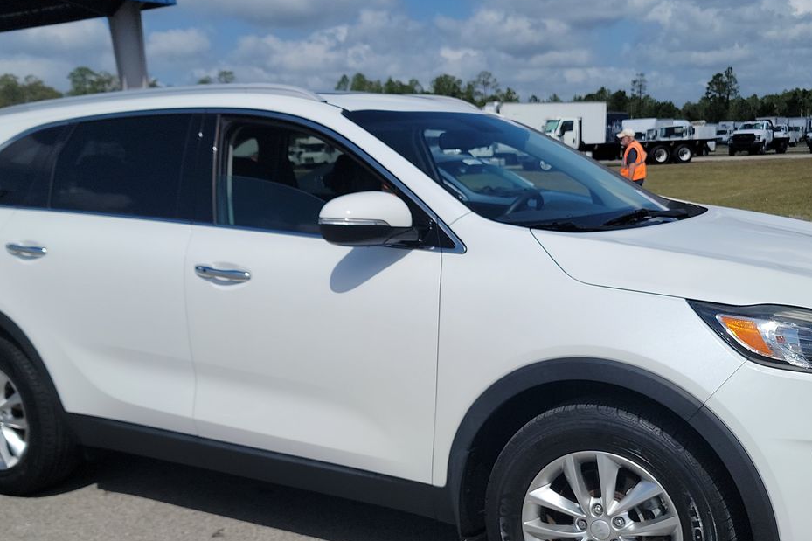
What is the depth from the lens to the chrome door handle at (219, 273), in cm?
330.1
